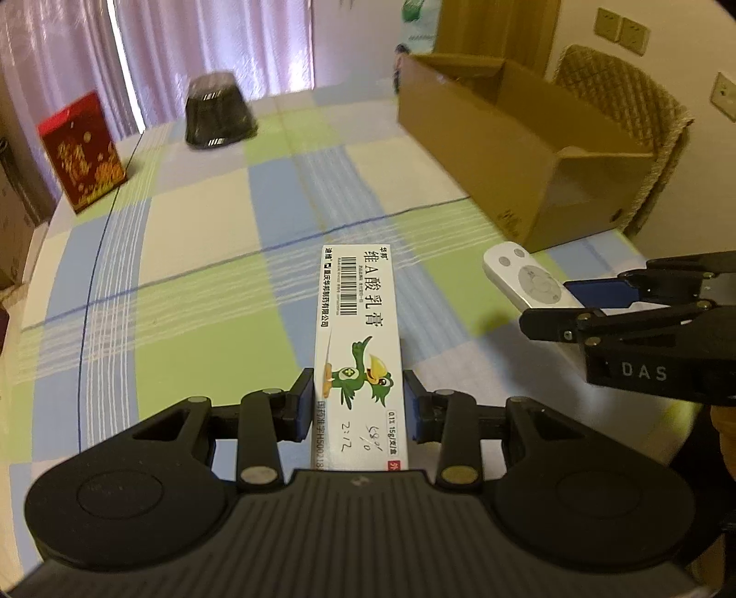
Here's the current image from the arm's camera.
Measured from the camera, the red gift box at (x=83, y=150) is 33.9 cm away.
Between the black wrapped dome at (x=219, y=111) and the remote control at (x=525, y=281), the one lying at greater depth is the black wrapped dome.
The spot at (x=153, y=357) sits 26.4 cm from the camera.
Of the long white ointment box at (x=357, y=322) and the cardboard box at (x=515, y=147), the one in front from the camera's view is the long white ointment box.
Going straight from the long white ointment box at (x=357, y=322) to the remote control at (x=525, y=281) covers 11.0 cm.
Measured point to point, the black wrapped dome at (x=219, y=111) and the red gift box at (x=83, y=150) are 22.4 cm apart.
